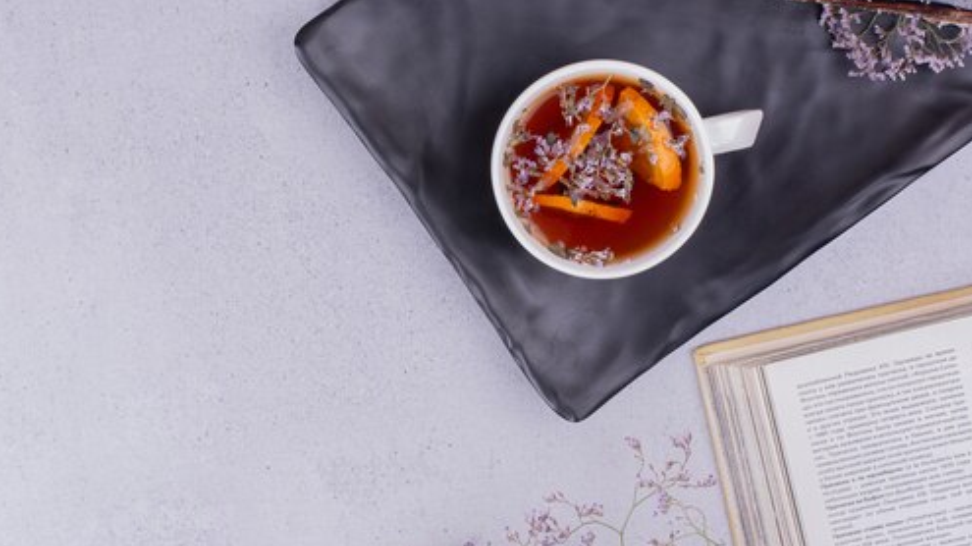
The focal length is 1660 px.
<question>For a 200 millimetres opening, is the white ceramic cup @ 700,132 narrow enough? (yes/no)</question>
<answer>Yes.</answer>
<question>How long is it, the orange slice in tea @ 650,142, in mm? A rough figure will do.</question>
<answer>45</answer>
<question>depth of the orange slice in tea @ 650,142
Use mm. A rough figure will do.</question>
<answer>658</answer>
<question>Not the length, the width: how wide is the orange slice in tea @ 650,142, in mm? A rough figure will do.</question>
<answer>18</answer>
<question>What is the depth value of the dried lavender sprig @ 896,42, in mm? A rough figure will do.</question>
<answer>686</answer>
<question>The dried lavender sprig @ 896,42 to the orange slice in tea @ 650,142, how far, in mm? A rough figure will do.</question>
<answer>118</answer>
